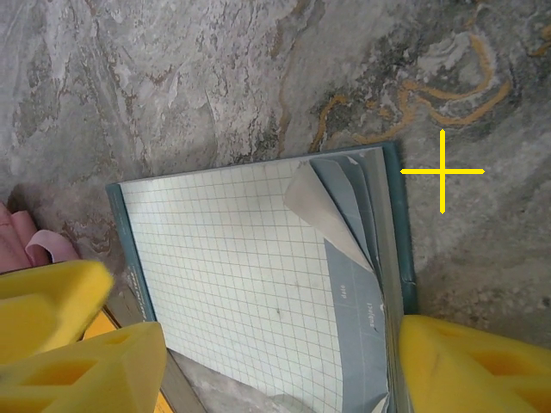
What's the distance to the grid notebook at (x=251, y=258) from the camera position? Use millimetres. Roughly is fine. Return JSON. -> {"result_mm": 129}
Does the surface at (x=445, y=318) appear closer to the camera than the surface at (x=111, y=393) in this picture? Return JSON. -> {"result": false}
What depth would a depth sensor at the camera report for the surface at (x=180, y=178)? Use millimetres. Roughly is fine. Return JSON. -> {"result_mm": 148}
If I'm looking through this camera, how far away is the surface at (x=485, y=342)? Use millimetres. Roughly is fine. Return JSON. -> {"result_mm": 73}
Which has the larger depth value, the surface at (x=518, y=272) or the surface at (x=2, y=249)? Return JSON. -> {"result": "surface at (x=2, y=249)"}
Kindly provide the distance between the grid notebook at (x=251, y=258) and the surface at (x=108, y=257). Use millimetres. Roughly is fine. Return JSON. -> {"result_mm": 151}
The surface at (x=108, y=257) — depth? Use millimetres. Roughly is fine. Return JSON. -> {"result_mm": 233}
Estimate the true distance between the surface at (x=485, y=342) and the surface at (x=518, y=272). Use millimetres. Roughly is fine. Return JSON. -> {"result_mm": 20}
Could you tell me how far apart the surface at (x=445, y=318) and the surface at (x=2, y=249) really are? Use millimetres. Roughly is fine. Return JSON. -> {"result_mm": 327}
